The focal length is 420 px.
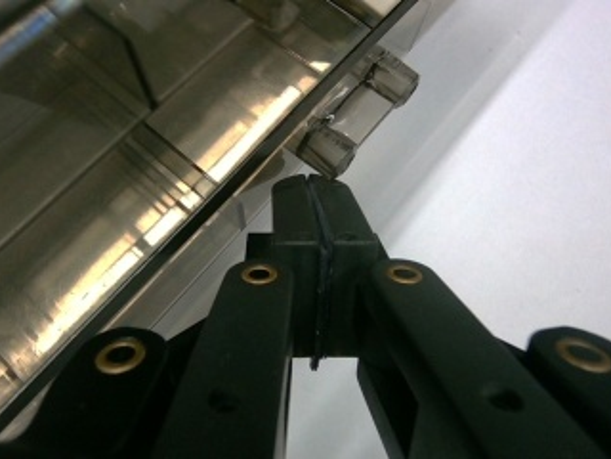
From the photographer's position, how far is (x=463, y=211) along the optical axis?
0.15 m

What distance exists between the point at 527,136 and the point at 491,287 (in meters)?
0.06

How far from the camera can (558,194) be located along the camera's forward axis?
16.1 cm

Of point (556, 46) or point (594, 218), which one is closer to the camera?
point (594, 218)

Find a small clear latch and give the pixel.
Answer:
[356,109]

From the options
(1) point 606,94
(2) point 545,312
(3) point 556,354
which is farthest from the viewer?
(1) point 606,94

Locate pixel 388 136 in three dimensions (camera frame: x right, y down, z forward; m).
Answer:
(0.031, -0.035, 0.161)

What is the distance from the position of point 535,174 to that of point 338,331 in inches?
4.66

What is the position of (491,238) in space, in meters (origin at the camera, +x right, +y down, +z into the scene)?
(0.066, 0.003, 0.153)

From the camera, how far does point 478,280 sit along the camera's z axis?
0.15 meters

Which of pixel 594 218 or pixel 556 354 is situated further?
pixel 594 218

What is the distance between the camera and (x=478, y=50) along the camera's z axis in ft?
0.58

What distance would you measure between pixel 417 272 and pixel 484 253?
8.2cm

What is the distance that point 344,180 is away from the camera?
0.15m

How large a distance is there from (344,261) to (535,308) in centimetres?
9.7

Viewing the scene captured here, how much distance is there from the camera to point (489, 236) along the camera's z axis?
0.501 ft

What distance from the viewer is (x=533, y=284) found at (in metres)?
0.15

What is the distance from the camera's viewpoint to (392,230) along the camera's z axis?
150 millimetres
